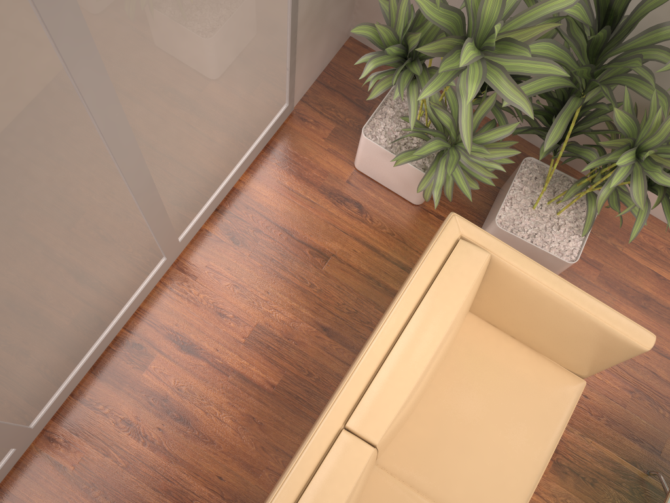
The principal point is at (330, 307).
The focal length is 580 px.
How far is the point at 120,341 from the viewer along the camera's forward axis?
2.68 meters

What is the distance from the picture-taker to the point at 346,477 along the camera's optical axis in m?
1.80

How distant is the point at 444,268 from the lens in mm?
2040

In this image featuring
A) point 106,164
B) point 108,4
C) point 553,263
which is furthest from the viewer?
point 553,263

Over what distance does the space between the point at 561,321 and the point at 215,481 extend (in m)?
1.59

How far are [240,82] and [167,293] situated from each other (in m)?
1.03

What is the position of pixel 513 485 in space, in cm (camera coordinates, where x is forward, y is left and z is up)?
(224, -71, -69)

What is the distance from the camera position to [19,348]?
198cm

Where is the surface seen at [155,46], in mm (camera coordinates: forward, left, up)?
(1700, 516, 767)

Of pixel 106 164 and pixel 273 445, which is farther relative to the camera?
pixel 273 445

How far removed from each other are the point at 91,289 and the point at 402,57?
1.45 meters

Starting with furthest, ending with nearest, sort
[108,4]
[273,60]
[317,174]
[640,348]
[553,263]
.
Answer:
1. [317,174]
2. [553,263]
3. [273,60]
4. [640,348]
5. [108,4]

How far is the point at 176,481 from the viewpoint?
2.53 meters

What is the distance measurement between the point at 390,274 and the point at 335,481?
133 centimetres

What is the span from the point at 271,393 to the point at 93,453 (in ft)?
2.69

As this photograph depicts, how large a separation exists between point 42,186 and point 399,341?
118 centimetres

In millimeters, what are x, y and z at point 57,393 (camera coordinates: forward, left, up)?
(2465, 1168, -365)

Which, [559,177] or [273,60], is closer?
[273,60]

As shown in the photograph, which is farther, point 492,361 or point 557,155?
point 557,155

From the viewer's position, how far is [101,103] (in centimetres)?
162

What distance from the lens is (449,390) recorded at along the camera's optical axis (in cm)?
233

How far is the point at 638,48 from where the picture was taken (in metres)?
1.85

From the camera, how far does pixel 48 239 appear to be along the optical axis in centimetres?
177
